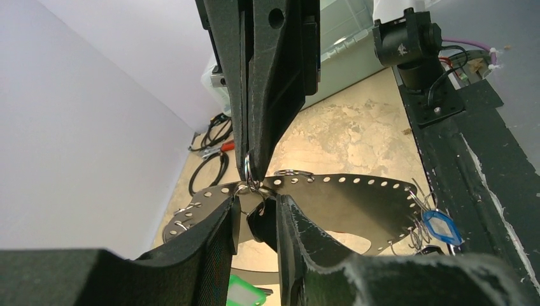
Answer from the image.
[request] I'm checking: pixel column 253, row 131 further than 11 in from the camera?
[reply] No.
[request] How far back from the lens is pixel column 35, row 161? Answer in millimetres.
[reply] 632 mm.
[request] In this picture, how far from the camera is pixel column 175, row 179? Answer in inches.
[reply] 36.8 in.
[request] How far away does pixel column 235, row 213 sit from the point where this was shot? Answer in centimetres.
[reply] 12.5 cm.
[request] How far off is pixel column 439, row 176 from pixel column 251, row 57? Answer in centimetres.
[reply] 35.7 cm.
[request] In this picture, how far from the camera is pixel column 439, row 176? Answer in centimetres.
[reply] 38.5 cm.
